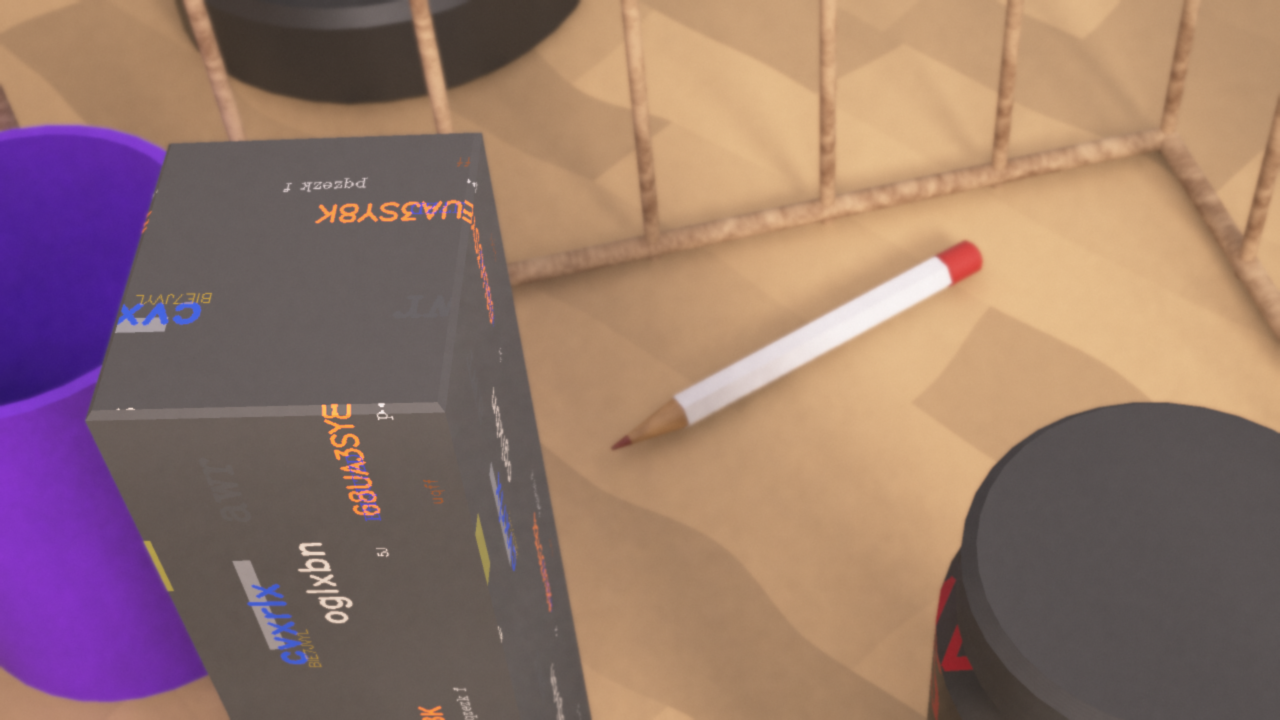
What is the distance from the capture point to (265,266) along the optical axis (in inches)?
8.22

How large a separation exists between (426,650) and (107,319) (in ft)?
0.712

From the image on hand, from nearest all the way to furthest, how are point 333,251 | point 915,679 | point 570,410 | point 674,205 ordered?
point 333,251
point 915,679
point 570,410
point 674,205

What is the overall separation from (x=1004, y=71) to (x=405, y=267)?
0.916ft

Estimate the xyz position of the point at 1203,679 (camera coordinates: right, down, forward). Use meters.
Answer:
(0.071, 0.040, 0.225)

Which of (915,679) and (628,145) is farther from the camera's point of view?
(628,145)

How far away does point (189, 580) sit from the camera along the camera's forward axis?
219 millimetres

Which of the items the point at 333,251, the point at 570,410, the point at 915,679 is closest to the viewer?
the point at 333,251

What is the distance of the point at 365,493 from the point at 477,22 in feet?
1.066

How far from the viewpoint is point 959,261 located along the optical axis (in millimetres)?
454

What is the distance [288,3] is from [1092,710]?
34.9cm

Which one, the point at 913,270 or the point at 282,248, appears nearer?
the point at 282,248

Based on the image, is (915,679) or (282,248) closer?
(282,248)

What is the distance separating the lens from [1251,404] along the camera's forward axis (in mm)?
428

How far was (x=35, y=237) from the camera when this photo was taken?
396 millimetres

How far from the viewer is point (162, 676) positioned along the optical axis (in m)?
0.393

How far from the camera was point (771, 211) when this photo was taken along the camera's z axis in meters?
0.472

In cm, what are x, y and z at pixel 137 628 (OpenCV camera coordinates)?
(-10.6, 5.7, 37.9)

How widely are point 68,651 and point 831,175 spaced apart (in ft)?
0.719

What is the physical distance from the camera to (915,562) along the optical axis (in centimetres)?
40.6

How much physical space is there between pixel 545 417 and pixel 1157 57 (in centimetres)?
21.0

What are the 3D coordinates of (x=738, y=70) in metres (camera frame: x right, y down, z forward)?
(0.029, -0.084, 0.523)

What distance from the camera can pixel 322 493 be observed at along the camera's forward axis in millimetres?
205
